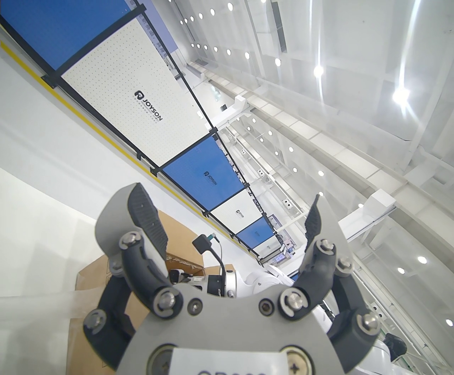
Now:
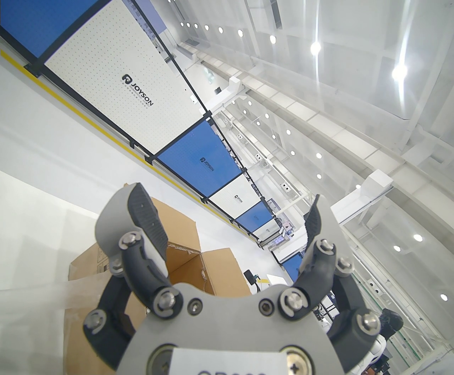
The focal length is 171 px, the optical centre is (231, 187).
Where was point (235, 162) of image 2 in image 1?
[237, 176]
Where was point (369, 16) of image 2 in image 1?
[371, 42]
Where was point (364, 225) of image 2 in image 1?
[367, 245]
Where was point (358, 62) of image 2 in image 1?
[360, 85]
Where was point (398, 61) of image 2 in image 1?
[398, 84]
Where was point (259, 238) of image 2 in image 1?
[259, 255]
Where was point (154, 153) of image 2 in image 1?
[159, 165]
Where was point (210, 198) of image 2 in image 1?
[211, 212]
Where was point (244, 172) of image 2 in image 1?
[247, 187]
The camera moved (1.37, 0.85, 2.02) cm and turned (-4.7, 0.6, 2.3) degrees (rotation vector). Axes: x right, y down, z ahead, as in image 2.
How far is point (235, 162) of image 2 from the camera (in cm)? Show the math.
Match in image 1: (237, 176)
Lens distortion: small
Corrected for the turn = (237, 176) rotated by (4.7, -0.6, -2.3) degrees = (235, 162)
Shift in x = 235 - 235 = 0 px, too small to triangulate
Depth by eye: about 321.4 cm
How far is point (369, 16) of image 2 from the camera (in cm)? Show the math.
Match in image 1: (371, 42)
Lens distortion: too large to triangulate
Depth by eye: about 320.7 cm
